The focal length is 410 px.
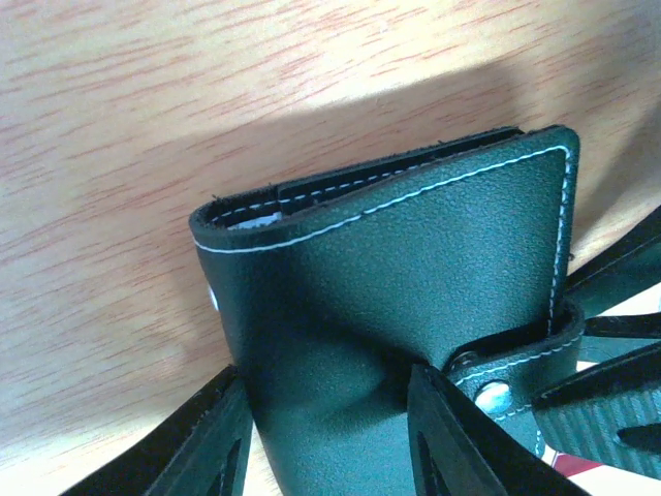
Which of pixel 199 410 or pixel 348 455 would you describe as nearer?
pixel 199 410

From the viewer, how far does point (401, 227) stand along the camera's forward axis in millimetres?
73

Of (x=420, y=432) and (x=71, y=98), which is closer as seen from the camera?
(x=71, y=98)

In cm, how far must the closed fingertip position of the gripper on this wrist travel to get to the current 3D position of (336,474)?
2.2

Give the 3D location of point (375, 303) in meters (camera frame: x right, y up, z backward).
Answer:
(0.009, -0.011, -0.079)

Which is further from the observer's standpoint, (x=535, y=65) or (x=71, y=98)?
(x=535, y=65)

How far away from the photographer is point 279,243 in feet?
0.220

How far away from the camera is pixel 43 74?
6.1cm

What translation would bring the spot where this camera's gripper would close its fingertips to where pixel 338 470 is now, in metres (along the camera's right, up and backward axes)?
(0.002, -0.020, -0.001)

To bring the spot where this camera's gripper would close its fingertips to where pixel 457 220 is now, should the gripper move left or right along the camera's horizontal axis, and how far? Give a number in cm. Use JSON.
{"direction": "right", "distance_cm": 2.4}

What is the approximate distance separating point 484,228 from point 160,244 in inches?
2.49

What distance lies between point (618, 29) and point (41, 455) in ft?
0.524

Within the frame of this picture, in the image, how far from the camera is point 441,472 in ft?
0.251

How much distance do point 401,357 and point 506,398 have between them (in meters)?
0.031

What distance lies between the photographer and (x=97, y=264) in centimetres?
7.5

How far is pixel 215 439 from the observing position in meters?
0.073

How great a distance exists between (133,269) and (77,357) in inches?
0.89

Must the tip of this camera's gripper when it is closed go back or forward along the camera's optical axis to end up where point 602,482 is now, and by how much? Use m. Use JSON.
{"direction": "forward", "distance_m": 0.095}

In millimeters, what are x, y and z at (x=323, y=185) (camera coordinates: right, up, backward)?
(-1, 12, -79)

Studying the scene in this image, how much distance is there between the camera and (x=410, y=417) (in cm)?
9.5

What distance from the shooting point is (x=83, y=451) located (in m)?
0.091

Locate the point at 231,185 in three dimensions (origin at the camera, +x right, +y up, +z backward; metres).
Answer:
(-0.018, 0.011, -0.077)

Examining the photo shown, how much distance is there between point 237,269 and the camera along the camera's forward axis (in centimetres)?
6.9

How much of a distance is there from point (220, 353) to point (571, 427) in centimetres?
8.0
